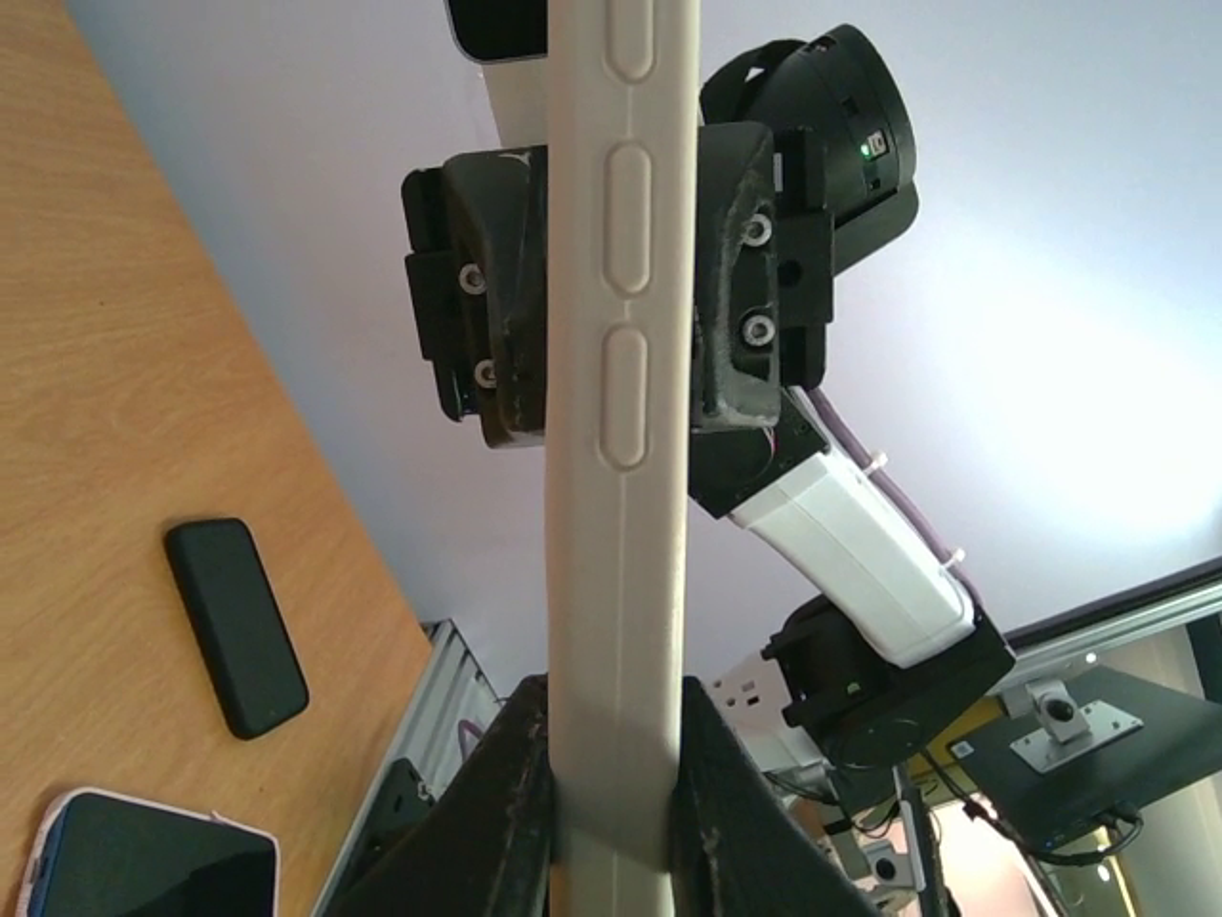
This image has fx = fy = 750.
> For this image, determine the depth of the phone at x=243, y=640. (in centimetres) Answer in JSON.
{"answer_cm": 50.6}
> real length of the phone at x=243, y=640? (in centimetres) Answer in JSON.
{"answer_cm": 14.7}
